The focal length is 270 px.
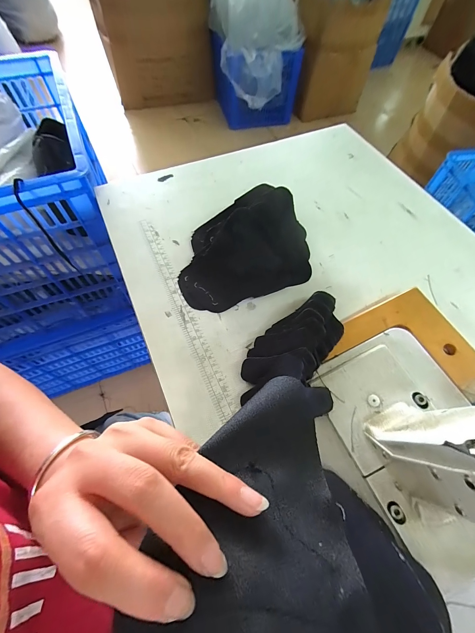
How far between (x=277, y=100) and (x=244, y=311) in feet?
6.127

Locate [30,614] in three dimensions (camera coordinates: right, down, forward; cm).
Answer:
(-13.0, 18.7, 17.0)

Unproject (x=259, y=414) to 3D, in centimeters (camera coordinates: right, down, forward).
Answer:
(1.5, 6.7, 18.4)

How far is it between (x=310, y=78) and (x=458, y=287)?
2433 mm

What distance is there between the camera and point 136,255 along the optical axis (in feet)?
1.362

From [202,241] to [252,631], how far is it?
388 mm

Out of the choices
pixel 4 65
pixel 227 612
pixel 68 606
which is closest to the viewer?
pixel 227 612

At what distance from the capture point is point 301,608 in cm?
12.1

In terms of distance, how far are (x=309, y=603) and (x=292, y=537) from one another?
0.025 meters

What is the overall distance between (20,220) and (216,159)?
0.366 m

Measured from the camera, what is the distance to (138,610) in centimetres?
10.3

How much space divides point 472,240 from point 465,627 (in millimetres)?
467

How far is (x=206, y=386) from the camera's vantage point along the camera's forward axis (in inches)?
12.42

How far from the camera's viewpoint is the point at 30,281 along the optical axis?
1.923ft

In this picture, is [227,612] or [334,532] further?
[334,532]

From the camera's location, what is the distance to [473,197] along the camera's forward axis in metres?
0.834

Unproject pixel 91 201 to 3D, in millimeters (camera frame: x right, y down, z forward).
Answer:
(-254, -201, 472)

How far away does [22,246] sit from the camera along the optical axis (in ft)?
1.632

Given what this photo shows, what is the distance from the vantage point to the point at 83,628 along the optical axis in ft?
0.716

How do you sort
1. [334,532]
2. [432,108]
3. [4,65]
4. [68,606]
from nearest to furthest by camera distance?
[334,532] < [68,606] < [4,65] < [432,108]

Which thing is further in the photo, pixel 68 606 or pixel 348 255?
pixel 348 255

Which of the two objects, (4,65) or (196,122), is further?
(196,122)

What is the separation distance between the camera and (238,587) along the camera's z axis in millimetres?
123
